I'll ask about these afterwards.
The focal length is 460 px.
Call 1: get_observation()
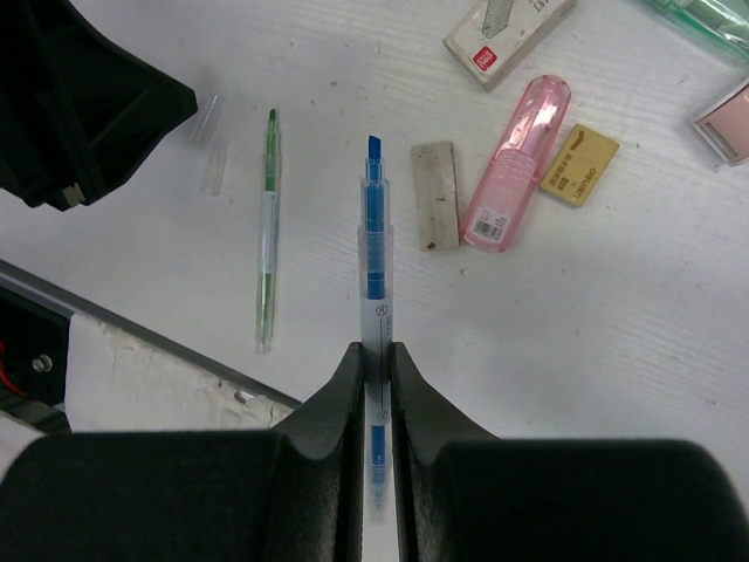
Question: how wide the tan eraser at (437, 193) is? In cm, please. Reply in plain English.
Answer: The width of the tan eraser at (437, 193) is 2.1 centimeters.

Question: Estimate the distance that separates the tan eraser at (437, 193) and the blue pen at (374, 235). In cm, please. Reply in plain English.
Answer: The segment joining the tan eraser at (437, 193) and the blue pen at (374, 235) has a length of 11.5 centimeters.

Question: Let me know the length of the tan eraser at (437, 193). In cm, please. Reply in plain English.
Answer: The longest visible dimension of the tan eraser at (437, 193) is 5.4 centimeters.

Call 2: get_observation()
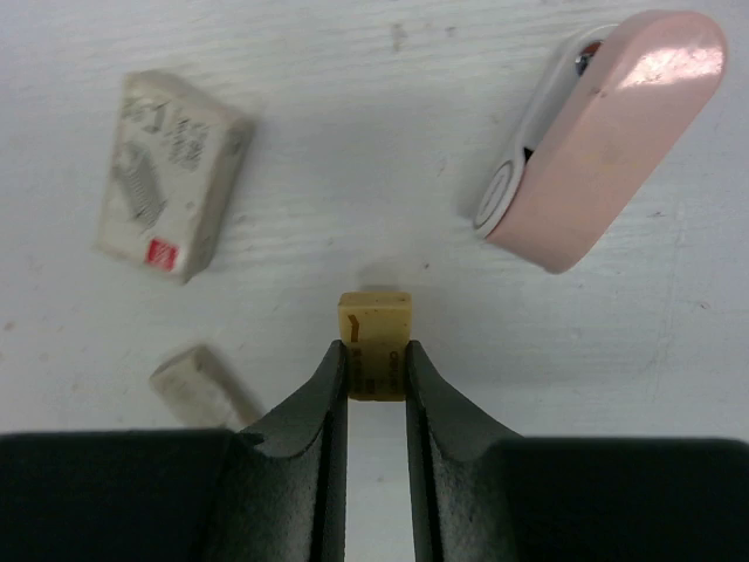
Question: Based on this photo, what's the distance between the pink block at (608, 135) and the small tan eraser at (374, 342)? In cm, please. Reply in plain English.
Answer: Going straight from the pink block at (608, 135) to the small tan eraser at (374, 342) covers 8.3 centimeters.

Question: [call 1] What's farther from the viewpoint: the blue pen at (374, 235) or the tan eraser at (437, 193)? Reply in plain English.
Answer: Measured from the camera, the farther of the blue pen at (374, 235) and the tan eraser at (437, 193) is the tan eraser.

